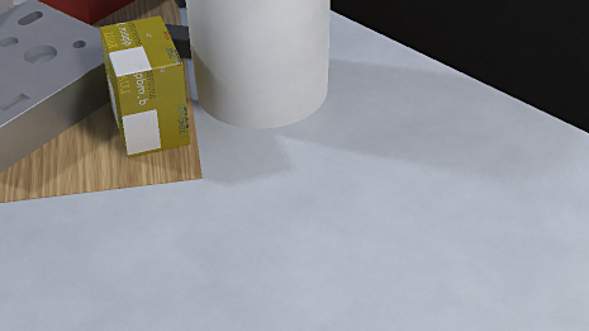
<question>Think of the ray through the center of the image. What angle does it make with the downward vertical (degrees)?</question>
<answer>50 deg</answer>
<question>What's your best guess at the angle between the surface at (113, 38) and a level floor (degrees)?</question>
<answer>0 deg</answer>
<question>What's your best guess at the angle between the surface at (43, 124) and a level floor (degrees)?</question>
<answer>90 deg</answer>
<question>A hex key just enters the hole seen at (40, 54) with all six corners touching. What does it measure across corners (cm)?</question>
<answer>2.5 centimetres</answer>
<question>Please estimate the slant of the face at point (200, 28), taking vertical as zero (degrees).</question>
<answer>1 deg</answer>
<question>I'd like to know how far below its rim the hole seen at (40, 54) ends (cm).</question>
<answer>0.7 centimetres</answer>
